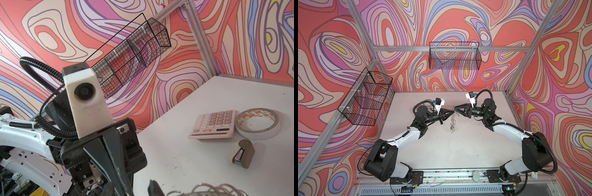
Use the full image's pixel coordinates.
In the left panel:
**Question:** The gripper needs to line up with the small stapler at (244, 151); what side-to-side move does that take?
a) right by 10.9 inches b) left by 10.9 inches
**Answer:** a)

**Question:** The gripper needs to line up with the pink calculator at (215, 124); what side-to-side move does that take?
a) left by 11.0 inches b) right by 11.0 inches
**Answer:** b)

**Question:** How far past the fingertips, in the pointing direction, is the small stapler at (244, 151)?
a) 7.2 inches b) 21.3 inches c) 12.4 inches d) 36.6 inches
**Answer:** a)

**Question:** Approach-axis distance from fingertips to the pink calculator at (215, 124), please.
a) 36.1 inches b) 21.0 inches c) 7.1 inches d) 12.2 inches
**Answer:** d)

